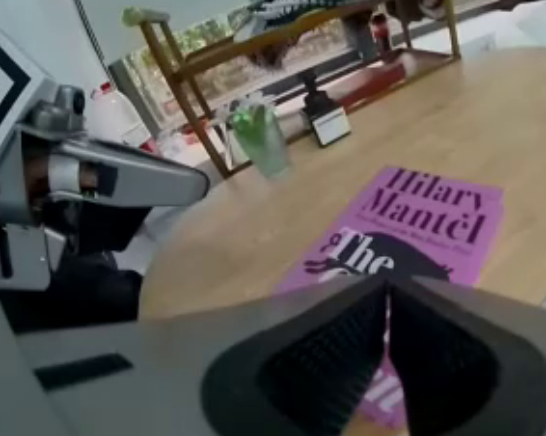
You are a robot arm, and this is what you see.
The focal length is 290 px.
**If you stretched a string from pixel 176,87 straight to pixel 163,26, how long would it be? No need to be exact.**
Roughly 25 cm in a straight line.

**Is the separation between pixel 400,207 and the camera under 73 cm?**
yes

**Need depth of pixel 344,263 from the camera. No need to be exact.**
The camera is 29 cm from pixel 344,263.

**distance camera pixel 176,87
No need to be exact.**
Pixel 176,87 sits about 53 cm away.

